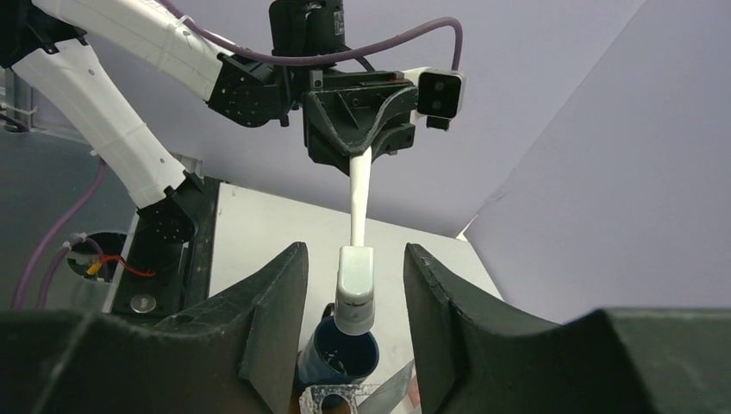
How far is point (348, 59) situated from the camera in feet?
1.14

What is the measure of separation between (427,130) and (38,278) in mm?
738

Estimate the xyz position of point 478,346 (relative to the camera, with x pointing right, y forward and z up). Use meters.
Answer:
(0.019, 0.061, -0.023)

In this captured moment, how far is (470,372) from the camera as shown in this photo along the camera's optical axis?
66 millimetres

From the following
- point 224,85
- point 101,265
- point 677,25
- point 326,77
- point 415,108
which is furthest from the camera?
point 677,25

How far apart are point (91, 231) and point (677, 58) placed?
1056mm

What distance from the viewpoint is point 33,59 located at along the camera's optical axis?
37.7 centimetres

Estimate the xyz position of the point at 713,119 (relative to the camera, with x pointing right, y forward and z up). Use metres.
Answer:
(0.599, 0.632, 0.149)

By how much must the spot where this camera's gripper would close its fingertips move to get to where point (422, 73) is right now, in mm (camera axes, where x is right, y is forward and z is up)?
(60, 206, 145)

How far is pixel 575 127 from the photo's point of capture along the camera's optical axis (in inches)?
34.01

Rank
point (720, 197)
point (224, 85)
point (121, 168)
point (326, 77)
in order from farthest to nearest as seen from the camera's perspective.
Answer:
point (720, 197) > point (121, 168) > point (224, 85) > point (326, 77)

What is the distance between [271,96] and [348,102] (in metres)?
0.11

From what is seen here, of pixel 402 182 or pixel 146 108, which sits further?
pixel 402 182

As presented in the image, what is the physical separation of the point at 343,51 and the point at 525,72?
0.63 metres

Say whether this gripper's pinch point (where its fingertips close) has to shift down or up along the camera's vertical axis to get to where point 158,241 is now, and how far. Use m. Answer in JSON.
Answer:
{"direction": "down", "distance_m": 0.029}

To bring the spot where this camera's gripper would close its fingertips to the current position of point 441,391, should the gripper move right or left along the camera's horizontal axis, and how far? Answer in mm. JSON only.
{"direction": "right", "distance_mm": 22}

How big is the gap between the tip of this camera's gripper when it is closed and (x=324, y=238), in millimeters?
655

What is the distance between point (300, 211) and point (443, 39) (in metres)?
0.46

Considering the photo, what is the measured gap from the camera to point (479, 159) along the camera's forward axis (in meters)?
0.96

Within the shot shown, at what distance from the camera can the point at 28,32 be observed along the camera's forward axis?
36.4 cm

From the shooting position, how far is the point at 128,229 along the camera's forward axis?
1.898ft

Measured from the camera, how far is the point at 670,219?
657 millimetres

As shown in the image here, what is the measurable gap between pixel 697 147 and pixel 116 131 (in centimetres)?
89.3

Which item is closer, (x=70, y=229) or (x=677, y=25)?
(x=70, y=229)

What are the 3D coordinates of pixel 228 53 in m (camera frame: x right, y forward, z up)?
(-0.136, 0.379, 0.156)

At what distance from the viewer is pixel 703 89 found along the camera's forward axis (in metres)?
0.65

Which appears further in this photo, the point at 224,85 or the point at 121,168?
the point at 121,168
